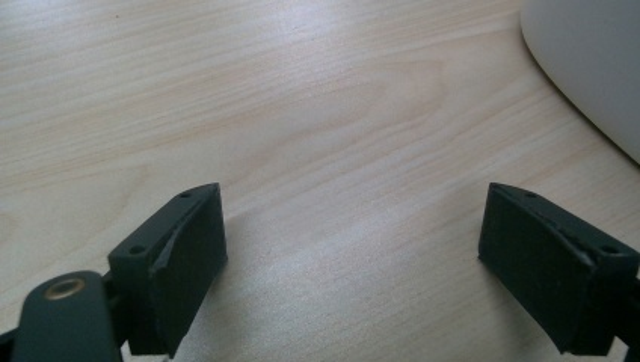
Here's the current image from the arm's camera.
When pixel (171, 138) and pixel (210, 317) are compared by distance to the camera, the closer is pixel (210, 317).
Of pixel (332, 32) and pixel (545, 184), the more remote from the camera is pixel (332, 32).
Seen from the camera, pixel (356, 300) lies at a depth of 11 centimetres.
Between pixel (480, 49) and pixel (40, 205), the one that lies farther from the camera is pixel (480, 49).
